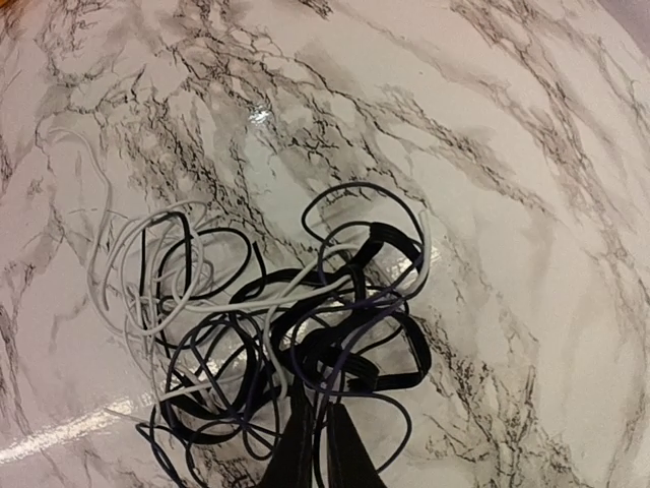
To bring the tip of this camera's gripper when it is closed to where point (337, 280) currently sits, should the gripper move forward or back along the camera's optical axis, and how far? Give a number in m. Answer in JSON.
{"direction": "forward", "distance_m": 0.065}

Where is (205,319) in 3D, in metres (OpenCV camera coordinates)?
(-0.053, 0.037, 0.160)

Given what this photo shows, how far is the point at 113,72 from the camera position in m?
0.208

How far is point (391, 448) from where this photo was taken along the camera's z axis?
0.479 ft

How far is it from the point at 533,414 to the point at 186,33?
0.330 metres

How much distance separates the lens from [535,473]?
0.450 feet

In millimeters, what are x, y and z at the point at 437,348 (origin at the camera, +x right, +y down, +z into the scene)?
(58, 52, 158)

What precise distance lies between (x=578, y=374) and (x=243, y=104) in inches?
9.89

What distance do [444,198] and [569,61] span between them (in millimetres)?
185

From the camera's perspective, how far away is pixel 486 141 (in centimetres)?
18.5

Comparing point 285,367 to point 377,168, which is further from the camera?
point 377,168

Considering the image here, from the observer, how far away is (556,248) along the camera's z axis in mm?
168

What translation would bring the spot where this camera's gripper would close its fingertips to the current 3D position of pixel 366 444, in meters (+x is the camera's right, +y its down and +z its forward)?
(0.022, 0.045, 0.054)

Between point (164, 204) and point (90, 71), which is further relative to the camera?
point (90, 71)

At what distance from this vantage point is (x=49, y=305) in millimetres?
166

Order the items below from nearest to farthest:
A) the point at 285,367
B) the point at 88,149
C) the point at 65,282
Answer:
1. the point at 285,367
2. the point at 65,282
3. the point at 88,149

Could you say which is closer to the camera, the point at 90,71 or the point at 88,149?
the point at 88,149

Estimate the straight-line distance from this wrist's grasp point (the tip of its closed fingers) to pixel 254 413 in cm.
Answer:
7.0

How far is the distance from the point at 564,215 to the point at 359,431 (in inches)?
6.60

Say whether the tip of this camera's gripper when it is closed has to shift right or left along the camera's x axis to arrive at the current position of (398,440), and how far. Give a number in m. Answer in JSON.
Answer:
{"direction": "right", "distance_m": 0.038}

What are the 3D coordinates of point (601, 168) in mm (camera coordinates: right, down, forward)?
(195, -50, 181)

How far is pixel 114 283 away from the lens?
0.169 metres

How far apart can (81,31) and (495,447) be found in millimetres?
431

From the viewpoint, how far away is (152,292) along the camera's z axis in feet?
0.549

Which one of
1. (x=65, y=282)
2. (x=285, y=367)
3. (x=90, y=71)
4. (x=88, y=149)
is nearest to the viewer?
(x=285, y=367)

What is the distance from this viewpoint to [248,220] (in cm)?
17.6

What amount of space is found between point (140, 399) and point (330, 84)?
8.11 inches
